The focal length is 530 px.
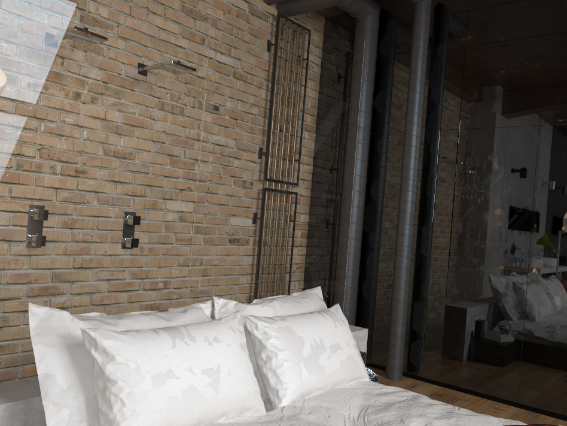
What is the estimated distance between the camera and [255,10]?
2.87 m

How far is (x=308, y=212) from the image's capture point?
333 centimetres

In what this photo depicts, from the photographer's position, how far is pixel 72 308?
2.16 m

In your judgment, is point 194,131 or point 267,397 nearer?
point 267,397

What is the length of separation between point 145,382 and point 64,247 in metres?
0.71

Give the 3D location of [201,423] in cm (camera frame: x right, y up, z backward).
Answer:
(-29, -75, -189)

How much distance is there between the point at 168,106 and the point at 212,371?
1223 mm

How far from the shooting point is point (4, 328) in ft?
6.43

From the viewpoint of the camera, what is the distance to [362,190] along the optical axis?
4493 mm

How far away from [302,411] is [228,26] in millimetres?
1890

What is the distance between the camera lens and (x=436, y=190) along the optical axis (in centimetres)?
426

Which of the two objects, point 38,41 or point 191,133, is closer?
point 38,41

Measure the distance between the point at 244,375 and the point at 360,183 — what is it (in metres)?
2.70

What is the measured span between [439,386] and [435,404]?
1.91 metres

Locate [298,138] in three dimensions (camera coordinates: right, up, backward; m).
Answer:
(0.09, 0.45, -3.22)

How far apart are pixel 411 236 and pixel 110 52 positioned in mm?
2739

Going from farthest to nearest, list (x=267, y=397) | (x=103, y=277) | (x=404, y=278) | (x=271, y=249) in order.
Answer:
(x=404, y=278) > (x=271, y=249) > (x=267, y=397) > (x=103, y=277)

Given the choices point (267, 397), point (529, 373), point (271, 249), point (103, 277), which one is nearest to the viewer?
point (103, 277)

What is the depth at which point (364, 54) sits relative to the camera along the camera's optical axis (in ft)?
14.7

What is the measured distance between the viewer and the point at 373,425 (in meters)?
2.12

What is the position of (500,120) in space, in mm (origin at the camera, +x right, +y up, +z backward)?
(1626, 691, -3969)

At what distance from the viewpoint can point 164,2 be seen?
2.42 metres

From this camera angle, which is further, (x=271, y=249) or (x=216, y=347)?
(x=271, y=249)
